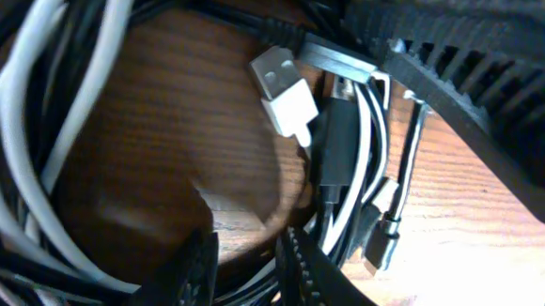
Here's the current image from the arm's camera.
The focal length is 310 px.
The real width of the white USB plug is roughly 1.5 cm.
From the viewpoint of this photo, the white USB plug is 9.1 cm away.
